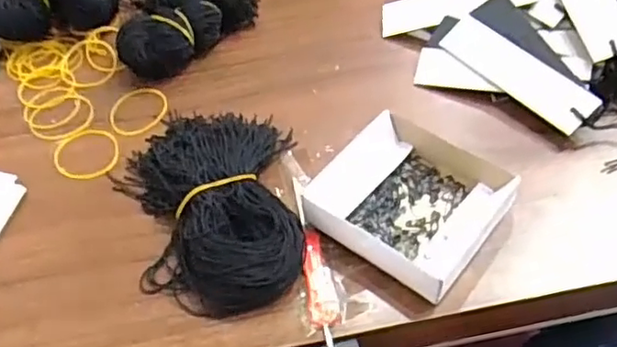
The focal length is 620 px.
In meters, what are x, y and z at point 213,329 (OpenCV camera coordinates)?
(-0.057, 0.094, 0.373)

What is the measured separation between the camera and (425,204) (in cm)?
41.8

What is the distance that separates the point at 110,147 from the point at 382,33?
243mm

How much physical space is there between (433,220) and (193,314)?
165 mm

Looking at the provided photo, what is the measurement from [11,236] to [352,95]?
10.55 inches

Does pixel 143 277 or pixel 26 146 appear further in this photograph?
pixel 26 146

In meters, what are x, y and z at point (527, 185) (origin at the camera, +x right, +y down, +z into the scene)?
(0.154, 0.009, 0.437)

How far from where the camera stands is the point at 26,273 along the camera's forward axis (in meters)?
0.407

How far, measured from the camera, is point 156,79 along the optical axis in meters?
0.507

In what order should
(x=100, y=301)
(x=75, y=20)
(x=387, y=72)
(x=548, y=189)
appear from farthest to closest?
(x=75, y=20) → (x=387, y=72) → (x=548, y=189) → (x=100, y=301)

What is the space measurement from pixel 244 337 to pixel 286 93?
0.207 m

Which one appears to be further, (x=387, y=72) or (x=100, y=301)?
(x=387, y=72)

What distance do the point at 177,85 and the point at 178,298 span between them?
194 mm

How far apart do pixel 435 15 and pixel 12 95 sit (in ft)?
1.172

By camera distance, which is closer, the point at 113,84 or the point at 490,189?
the point at 490,189

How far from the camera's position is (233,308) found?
376 millimetres

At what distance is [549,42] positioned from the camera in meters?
0.462

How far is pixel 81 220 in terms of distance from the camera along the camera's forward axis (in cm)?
42.8

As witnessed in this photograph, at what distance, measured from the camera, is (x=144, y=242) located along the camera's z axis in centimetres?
41.1

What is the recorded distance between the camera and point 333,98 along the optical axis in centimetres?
49.1

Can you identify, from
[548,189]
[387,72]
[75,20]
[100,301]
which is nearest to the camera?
[100,301]

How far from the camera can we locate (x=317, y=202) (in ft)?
1.298

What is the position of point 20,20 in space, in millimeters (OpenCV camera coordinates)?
(-255, -136, 550)
